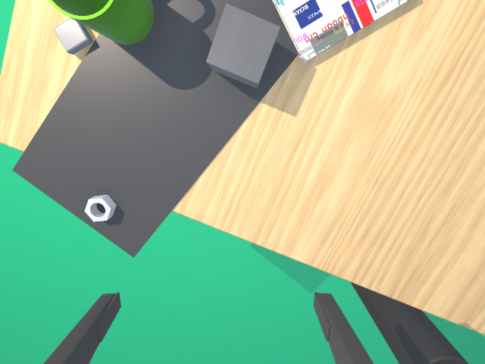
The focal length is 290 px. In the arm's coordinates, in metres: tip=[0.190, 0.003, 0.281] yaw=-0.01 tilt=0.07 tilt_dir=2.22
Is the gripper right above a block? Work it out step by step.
Block: pixel (73, 36)
Spot straight below the gripper: (239, 174)
Error right in the picture ~ -0.199 m
Error up in the picture ~ 0.169 m
Picture right, in the arm's axes = (cos(yaw), sin(yaw)) = (cos(-0.01), sin(-0.01)) = (1.000, -0.010)
Picture up, in the arm's axes = (-sin(yaw), cos(yaw)) = (0.010, 1.000)
Move = error right * picture right + error up * picture up = -0.199 * (1.000, -0.010) + 0.169 * (0.010, 1.000) = (-0.197, 0.171) m
Target = tip + move = (0.190, 0.003) + (-0.197, 0.171) = (-0.007, 0.174) m
Distance to move = sqrt((-0.197)**2 + 0.171**2) = 0.261 m
Lined up (within 0.02 m)? 0.261 >= 0.02, so no
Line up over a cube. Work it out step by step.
Cube: pixel (242, 45)
Spot straight below the gripper: (239, 174)
Error right in the picture ~ 0.004 m
Error up in the picture ~ 0.149 m
Picture right, in the arm's axes = (cos(yaw), sin(yaw)) = (cos(-0.01), sin(-0.01)) = (1.000, -0.010)
Picture up, in the arm's axes = (-sin(yaw), cos(yaw)) = (0.010, 1.000)
Move = error right * picture right + error up * picture up = 0.004 * (1.000, -0.010) + 0.149 * (0.010, 1.000) = (0.005, 0.149) m
Target = tip + move = (0.190, 0.003) + (0.005, 0.149) = (0.195, 0.152) m
Distance to move = sqrt(0.005**2 + 0.149**2) = 0.149 m
Already lined up (within 0.02 m)? 0.149 >= 0.02, so no
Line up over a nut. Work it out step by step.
Nut: pixel (95, 211)
Spot straight below the gripper: (239, 174)
Error right in the picture ~ -0.199 m
Error up in the picture ~ -0.053 m
Picture right, in the arm's axes = (cos(yaw), sin(yaw)) = (cos(-0.01), sin(-0.01)) = (1.000, -0.010)
Picture up, in the arm's axes = (-sin(yaw), cos(yaw)) = (0.010, 1.000)
Move = error right * picture right + error up * picture up = -0.199 * (1.000, -0.010) + (-0.053) * (0.010, 1.000) = (-0.200, -0.051) m
Target = tip + move = (0.190, 0.003) + (-0.200, -0.051) = (-0.010, -0.048) m
Distance to move = sqrt((-0.200)**2 + (-0.051)**2) = 0.206 m
Already lined up (within 0.02 m)? 0.206 >= 0.02, so no
